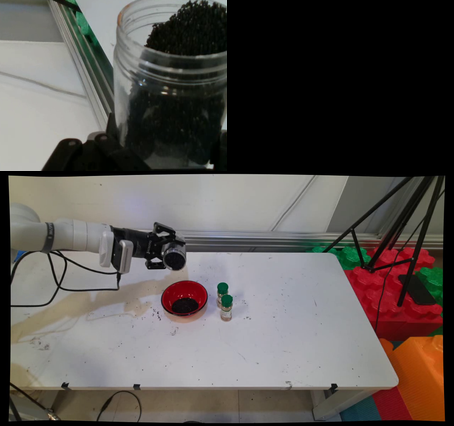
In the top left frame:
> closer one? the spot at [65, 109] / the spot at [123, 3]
The spot at [123, 3]
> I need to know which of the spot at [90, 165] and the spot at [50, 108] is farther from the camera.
The spot at [50, 108]
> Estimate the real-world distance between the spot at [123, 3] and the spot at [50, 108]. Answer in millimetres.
Roughly 359 mm
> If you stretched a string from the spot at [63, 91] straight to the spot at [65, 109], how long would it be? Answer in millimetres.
Roughly 63 mm
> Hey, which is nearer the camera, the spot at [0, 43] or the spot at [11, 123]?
The spot at [11, 123]
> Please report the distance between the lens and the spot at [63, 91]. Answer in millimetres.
Roughly 792 mm
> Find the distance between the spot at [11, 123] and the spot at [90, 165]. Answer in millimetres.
Roughly 588 mm
